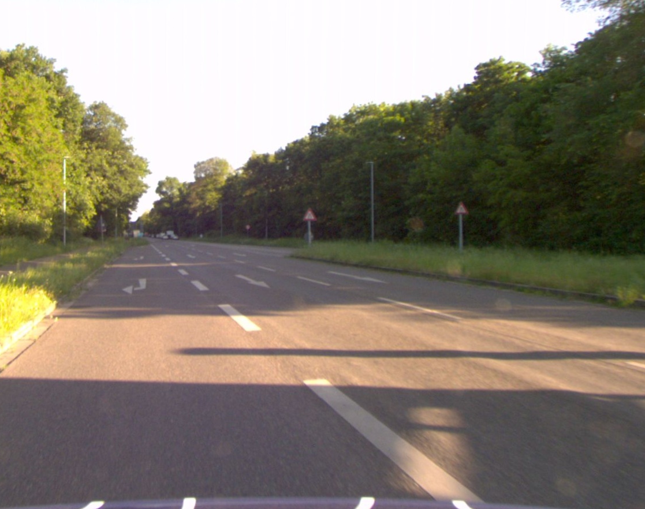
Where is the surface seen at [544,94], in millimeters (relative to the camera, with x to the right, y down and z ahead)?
(14835, -11479, 42262)

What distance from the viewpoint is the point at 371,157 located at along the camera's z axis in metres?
58.2

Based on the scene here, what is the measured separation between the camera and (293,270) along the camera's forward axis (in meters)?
21.8

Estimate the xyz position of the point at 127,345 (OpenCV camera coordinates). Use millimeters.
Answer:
(-2976, 1403, 7551)

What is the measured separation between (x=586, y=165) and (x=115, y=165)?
50225 mm

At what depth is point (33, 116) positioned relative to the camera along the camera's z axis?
3555cm

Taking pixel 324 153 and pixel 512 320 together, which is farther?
pixel 324 153

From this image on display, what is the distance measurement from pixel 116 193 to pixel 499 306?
59.9m

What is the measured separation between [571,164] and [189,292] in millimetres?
28819

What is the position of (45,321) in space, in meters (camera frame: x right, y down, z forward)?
(-5.50, 1.36, 9.49)

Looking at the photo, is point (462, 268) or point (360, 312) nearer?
point (360, 312)

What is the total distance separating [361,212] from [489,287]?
1690 inches

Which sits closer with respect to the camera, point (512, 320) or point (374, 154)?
point (512, 320)

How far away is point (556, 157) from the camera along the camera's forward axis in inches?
1448

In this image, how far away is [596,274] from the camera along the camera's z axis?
14.8m

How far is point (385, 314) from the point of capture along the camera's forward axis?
10.7m

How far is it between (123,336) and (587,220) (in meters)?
30.4

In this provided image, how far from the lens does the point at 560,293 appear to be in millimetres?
12930

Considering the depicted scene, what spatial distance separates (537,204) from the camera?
36.5m

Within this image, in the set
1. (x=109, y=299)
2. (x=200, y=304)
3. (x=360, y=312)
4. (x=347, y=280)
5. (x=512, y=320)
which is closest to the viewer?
(x=512, y=320)

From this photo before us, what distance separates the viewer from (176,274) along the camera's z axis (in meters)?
20.1

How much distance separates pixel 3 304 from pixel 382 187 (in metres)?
48.7

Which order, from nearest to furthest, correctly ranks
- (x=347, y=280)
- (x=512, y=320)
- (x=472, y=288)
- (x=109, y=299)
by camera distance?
1. (x=512, y=320)
2. (x=109, y=299)
3. (x=472, y=288)
4. (x=347, y=280)
